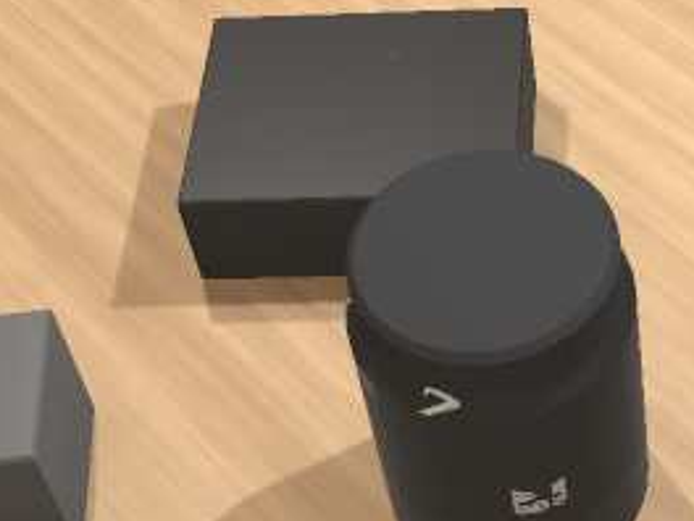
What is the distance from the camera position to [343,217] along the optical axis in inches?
21.54

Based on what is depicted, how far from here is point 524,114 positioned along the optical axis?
0.561 meters

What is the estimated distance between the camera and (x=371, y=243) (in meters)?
0.446

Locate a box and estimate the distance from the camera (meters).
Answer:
[340, 124], 0.559 meters

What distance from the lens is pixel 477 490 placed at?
1.500 feet

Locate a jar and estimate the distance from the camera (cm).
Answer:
(500, 364), 42.3 cm

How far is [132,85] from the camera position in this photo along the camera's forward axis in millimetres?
631
